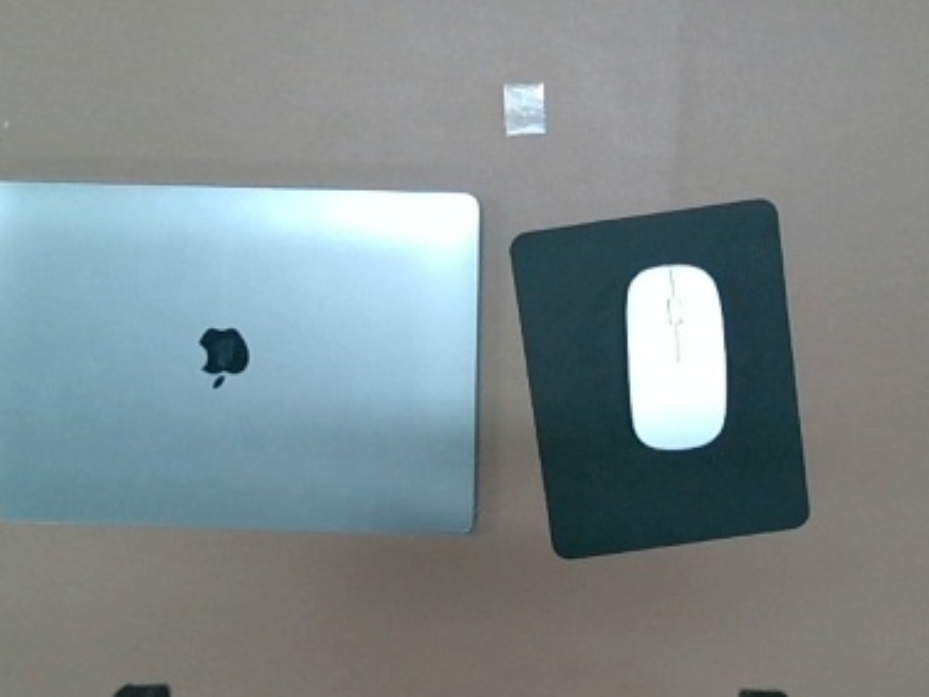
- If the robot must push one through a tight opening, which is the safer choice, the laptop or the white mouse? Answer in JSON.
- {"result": "the white mouse"}
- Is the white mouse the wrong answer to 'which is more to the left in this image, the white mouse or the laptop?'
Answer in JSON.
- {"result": "yes"}
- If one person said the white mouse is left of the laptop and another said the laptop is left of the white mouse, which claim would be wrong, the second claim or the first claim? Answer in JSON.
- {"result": "the first claim"}
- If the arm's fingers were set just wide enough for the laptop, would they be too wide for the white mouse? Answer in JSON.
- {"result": "yes"}
